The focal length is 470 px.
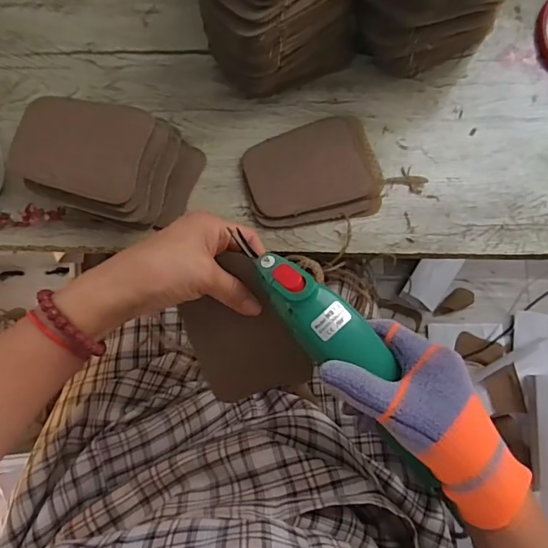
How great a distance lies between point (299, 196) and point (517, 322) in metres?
0.760

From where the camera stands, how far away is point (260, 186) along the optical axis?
46.9 cm

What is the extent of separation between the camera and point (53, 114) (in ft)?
1.398

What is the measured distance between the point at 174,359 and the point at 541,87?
0.479 m

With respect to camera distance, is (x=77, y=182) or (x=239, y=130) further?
(x=239, y=130)

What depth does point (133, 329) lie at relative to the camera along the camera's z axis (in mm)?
450

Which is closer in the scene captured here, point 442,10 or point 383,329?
point 383,329

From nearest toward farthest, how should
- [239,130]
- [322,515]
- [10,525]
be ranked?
[322,515] → [10,525] → [239,130]

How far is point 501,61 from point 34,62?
500mm

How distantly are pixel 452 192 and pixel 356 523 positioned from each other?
328mm

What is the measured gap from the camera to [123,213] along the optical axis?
41.3 cm

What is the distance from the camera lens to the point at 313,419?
0.408 m

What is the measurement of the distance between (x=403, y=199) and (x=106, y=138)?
0.287 metres

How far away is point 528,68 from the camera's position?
0.532 meters

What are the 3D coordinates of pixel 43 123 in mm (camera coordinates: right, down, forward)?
(-206, -132, 426)

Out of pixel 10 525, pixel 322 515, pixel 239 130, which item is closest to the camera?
pixel 322 515

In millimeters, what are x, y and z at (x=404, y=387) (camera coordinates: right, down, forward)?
(83, 73, 297)

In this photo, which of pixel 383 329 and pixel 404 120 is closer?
pixel 383 329

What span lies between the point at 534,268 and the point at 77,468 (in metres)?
1.009

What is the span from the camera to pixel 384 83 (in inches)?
20.40

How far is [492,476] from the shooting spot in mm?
281

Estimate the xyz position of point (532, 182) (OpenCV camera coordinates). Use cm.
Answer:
(26.4, -9.1, 49.6)

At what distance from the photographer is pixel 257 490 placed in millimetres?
343
